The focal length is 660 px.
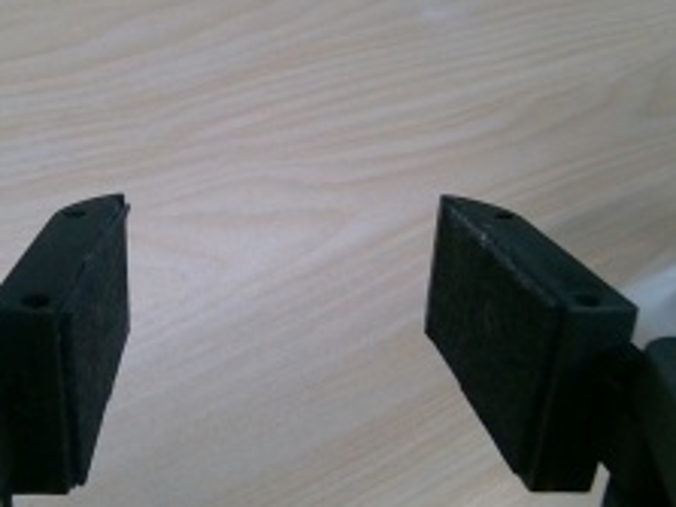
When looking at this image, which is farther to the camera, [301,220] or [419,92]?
[419,92]

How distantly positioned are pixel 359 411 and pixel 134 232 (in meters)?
0.098

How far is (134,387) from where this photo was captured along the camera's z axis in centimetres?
19.5

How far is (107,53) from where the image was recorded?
10.65 inches

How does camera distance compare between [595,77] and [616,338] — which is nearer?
[616,338]

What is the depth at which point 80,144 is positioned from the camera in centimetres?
23.9

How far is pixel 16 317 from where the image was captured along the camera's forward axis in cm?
7.1

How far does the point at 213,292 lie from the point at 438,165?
125mm

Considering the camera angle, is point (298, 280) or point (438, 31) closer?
point (298, 280)

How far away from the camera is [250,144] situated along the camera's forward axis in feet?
0.878

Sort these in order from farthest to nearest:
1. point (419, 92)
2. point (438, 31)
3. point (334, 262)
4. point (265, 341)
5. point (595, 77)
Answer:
point (595, 77)
point (438, 31)
point (419, 92)
point (334, 262)
point (265, 341)

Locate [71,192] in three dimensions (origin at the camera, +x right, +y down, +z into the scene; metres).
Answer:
(-0.096, -0.022, 0.225)

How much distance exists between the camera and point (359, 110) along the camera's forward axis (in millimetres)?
301

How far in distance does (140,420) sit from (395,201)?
0.138 m

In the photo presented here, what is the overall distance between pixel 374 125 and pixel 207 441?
163mm

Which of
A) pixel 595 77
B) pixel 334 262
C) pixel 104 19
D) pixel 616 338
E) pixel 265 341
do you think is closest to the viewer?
pixel 616 338

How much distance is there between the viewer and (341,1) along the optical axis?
345mm

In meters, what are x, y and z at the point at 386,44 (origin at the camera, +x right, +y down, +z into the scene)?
(0.023, -0.105, 0.337)

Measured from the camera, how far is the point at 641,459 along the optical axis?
0.256ft

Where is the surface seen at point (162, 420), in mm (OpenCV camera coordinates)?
(-53, 50, 193)

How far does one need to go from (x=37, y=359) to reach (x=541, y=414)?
6.2 cm

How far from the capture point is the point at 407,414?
223 millimetres

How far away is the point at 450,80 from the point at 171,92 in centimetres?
14.2
